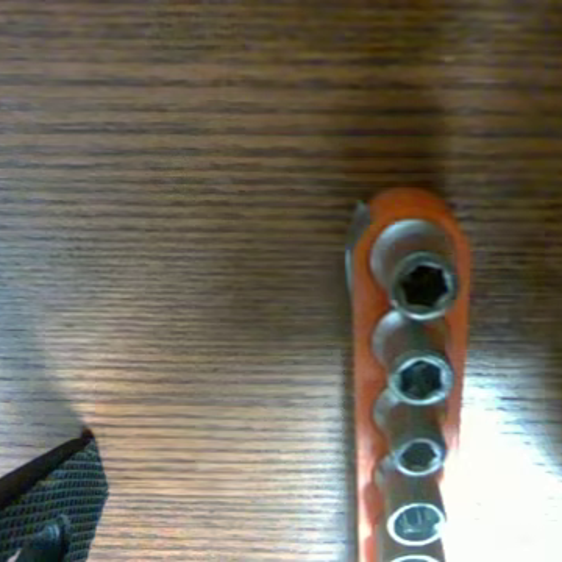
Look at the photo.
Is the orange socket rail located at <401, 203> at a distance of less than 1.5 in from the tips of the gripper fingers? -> no
